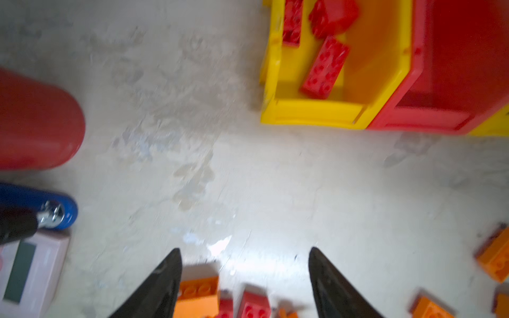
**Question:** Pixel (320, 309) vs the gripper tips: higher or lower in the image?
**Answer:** lower

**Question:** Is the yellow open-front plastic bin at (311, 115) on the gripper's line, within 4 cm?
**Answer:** no

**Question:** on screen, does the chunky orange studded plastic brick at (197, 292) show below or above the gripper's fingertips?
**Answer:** below

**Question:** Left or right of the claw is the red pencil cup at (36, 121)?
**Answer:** left

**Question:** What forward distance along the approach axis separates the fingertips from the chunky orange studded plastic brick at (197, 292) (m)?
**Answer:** around 0.050 m

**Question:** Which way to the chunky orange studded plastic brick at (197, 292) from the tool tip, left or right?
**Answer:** left

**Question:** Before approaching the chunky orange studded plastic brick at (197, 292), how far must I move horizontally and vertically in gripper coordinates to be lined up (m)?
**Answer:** 0.054 m left, 0.131 m down

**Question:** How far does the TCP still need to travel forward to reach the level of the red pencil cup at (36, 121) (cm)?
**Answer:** around 8.9 cm

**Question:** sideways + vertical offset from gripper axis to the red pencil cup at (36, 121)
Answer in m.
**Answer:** 0.185 m left, 0.041 m up

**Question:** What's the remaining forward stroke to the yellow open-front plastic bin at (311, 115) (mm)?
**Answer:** around 122 mm

